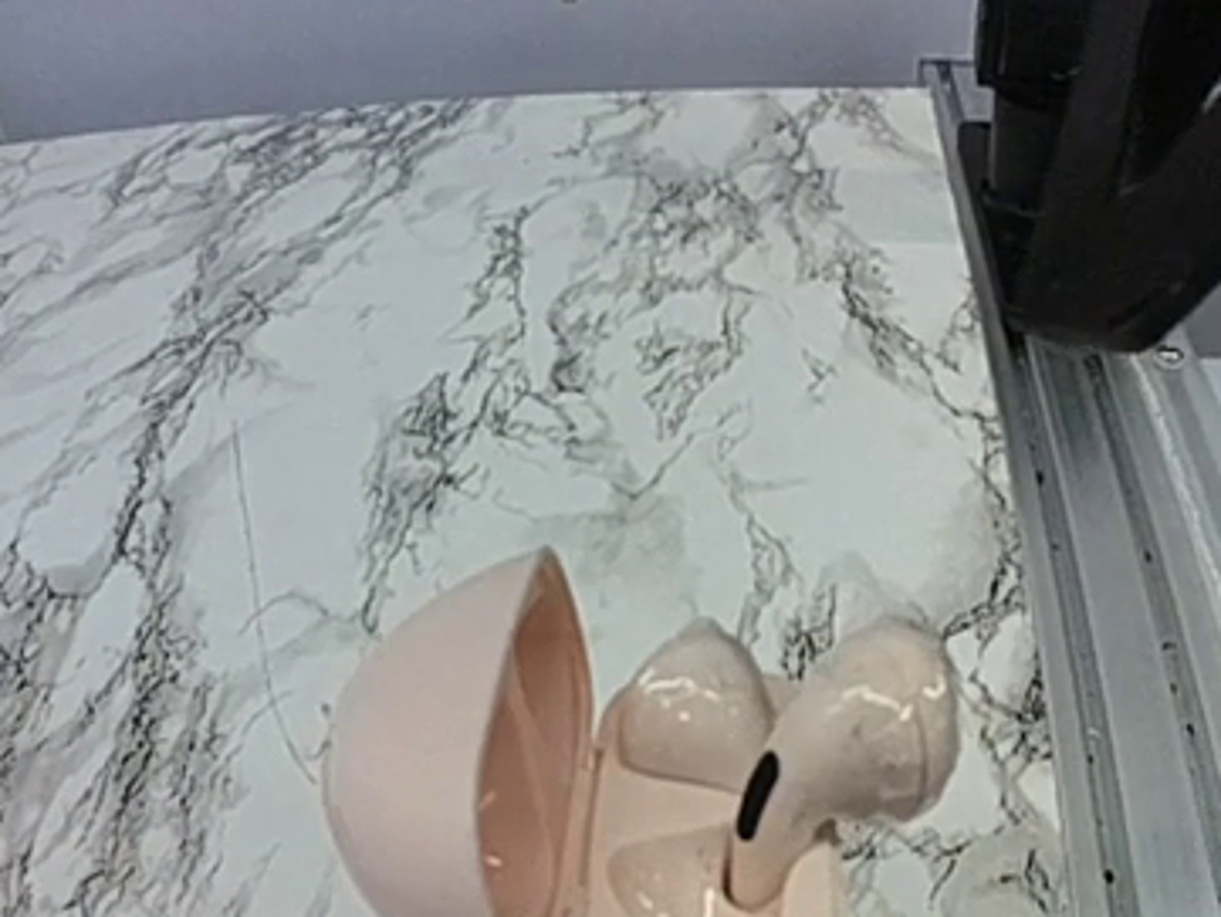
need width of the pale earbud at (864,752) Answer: Around 1.2cm.
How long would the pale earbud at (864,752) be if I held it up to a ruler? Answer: Around 2.5cm.
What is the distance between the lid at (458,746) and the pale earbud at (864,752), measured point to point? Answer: Around 2.9cm.
